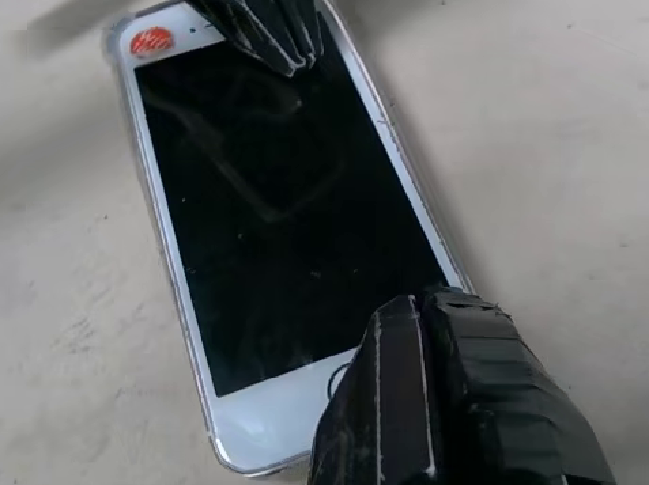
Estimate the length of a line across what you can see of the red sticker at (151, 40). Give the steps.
Physical span ≈ 1.2 cm
Endpoints: (127, 48), (171, 34)
Apparent span = sqrt((171 - 127)^2 + (48 - 34)^2) = 46 px
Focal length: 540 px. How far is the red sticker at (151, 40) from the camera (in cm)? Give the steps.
Distance from the camera = focal length * physical span / apparent span = 540 * 1.2 / 46 = 14.1 cm
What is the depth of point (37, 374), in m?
0.112
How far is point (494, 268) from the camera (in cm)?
11.4
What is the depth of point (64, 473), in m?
0.106
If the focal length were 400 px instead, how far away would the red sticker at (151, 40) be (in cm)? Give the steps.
Distance from the camera = focal length * physical span / apparent span = 400 * 1.2 / 46 = 10.4 cm
